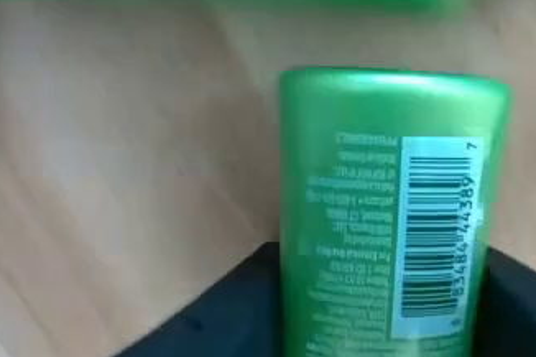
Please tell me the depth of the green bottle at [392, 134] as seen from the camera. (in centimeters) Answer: It's roughly 7.3 cm from the lens.
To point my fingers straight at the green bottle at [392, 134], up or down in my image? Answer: Up, in its own frame.
